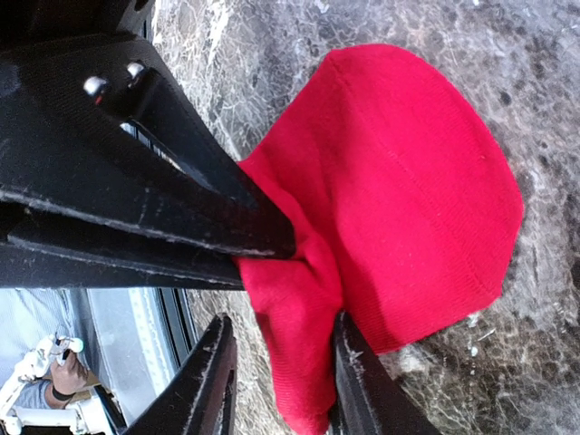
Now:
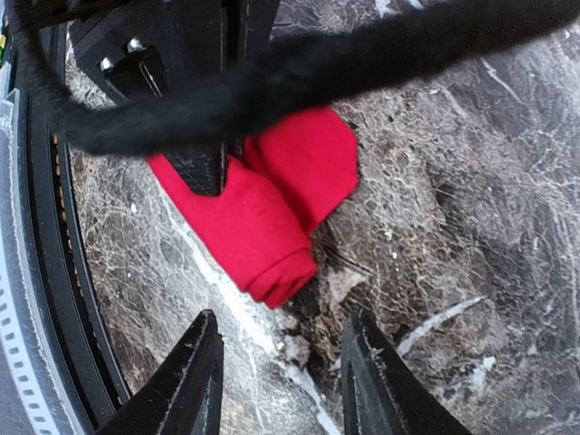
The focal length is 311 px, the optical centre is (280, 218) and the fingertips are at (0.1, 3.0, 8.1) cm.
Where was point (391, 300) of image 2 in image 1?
[452, 407]
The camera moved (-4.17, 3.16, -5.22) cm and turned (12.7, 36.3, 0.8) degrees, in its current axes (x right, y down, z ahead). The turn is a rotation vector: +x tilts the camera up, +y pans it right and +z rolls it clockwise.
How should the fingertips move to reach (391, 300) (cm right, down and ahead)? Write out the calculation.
Same point in image 1: (452, 407)
Lens distortion: too large to triangulate
Estimated depth ≈ 11.9 cm
Right of the camera ≈ 4.5 cm
Down from the camera ≈ 3.4 cm
Offset = (right, down, depth) − fingertips = (4.5, 3.4, 11.9) − (0.1, 3.0, 8.1) = (4.4, 0.4, 3.8) cm
Between the fingers? no
